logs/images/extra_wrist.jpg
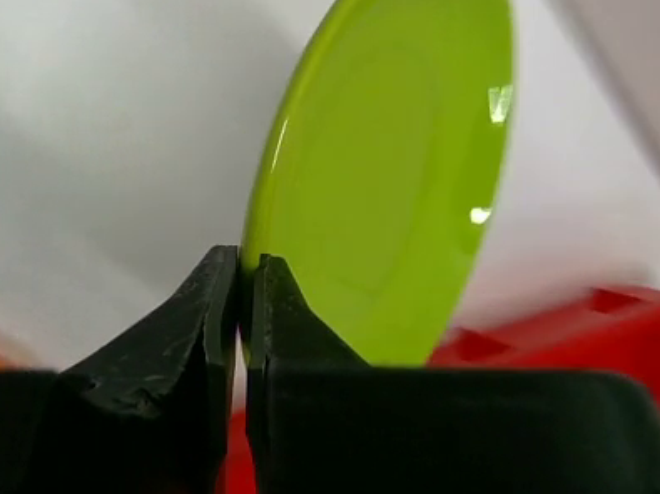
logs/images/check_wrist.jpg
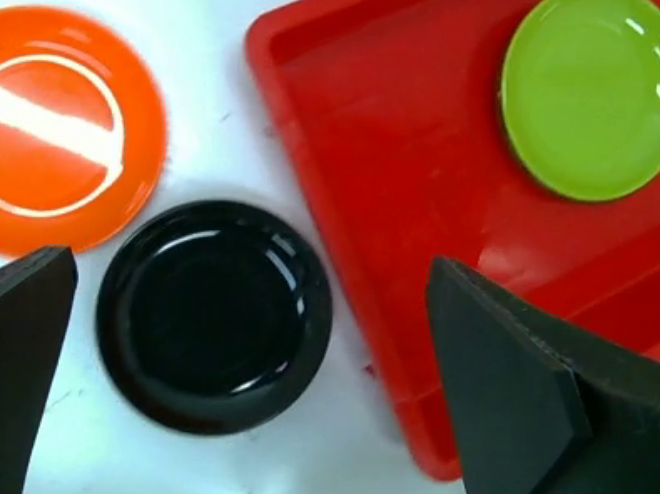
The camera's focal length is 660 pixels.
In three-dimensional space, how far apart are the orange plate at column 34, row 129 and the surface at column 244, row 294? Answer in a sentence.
The Euclidean distance from the orange plate at column 34, row 129 to the surface at column 244, row 294 measures 0.166 metres.
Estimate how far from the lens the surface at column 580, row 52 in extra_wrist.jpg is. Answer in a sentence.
The image puts the surface at column 580, row 52 in extra_wrist.jpg at a depth of 0.488 metres.
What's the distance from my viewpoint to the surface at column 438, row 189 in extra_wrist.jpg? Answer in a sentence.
The camera is separated from the surface at column 438, row 189 in extra_wrist.jpg by 0.237 metres.
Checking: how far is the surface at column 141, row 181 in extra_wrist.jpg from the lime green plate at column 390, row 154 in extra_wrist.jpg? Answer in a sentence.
The vector from the surface at column 141, row 181 in extra_wrist.jpg to the lime green plate at column 390, row 154 in extra_wrist.jpg has a length of 0.160 metres.
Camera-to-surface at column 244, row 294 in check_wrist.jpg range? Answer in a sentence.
Seen from the camera, the surface at column 244, row 294 in check_wrist.jpg lies at a depth of 0.424 metres.
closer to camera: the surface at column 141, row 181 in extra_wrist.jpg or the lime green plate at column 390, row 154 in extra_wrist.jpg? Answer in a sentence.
Between the surface at column 141, row 181 in extra_wrist.jpg and the lime green plate at column 390, row 154 in extra_wrist.jpg, the one closer to the camera is the lime green plate at column 390, row 154 in extra_wrist.jpg.
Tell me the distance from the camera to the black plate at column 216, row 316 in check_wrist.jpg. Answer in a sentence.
The black plate at column 216, row 316 in check_wrist.jpg lies at roughly 0.421 metres from the camera.
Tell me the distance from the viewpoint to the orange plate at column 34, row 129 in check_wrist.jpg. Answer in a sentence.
In camera coordinates, the orange plate at column 34, row 129 in check_wrist.jpg has a depth of 0.381 metres.
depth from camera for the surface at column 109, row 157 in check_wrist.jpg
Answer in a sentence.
Looking through the camera, the surface at column 109, row 157 in check_wrist.jpg is about 0.396 metres away.
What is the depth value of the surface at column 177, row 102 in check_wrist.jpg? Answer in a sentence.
From the lens, the surface at column 177, row 102 in check_wrist.jpg is about 0.407 metres away.
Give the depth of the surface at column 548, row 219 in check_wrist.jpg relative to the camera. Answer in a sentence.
In camera coordinates, the surface at column 548, row 219 in check_wrist.jpg has a depth of 0.489 metres.
